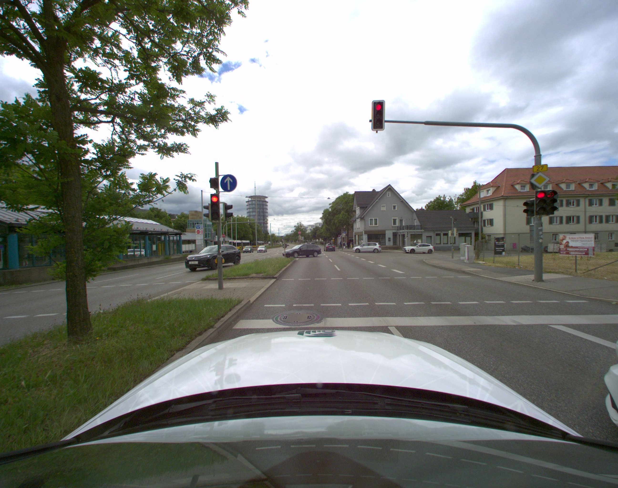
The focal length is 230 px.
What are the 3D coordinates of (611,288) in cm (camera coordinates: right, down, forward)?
(871, 132, 676)

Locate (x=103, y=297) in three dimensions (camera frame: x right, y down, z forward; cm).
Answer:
(-682, 176, 752)

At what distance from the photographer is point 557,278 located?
27.7ft

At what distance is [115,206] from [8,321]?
4907 millimetres

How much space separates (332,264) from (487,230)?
41292 millimetres

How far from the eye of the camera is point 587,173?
139 feet

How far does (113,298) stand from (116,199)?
16.0 feet

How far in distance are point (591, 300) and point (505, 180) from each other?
47076 millimetres

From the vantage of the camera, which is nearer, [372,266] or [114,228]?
[114,228]

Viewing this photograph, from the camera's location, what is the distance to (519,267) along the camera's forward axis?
1134 cm

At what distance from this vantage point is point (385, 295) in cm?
669

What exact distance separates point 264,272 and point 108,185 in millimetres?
7339

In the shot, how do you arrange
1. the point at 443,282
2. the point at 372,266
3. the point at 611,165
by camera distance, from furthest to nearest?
1. the point at 611,165
2. the point at 372,266
3. the point at 443,282

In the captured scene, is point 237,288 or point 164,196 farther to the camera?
point 237,288

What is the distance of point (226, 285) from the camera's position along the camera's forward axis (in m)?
8.63

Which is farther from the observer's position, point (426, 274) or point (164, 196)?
point (426, 274)

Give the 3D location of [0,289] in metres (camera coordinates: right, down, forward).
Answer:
(-13.97, 2.05, 10.33)

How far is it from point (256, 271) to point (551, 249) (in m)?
13.1

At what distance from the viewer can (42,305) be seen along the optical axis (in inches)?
266

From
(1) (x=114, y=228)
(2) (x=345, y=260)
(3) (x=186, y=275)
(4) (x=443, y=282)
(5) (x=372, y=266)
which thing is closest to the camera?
(1) (x=114, y=228)

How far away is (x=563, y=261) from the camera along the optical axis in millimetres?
12616

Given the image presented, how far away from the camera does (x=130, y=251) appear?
363 cm

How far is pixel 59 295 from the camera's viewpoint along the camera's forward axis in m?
8.28
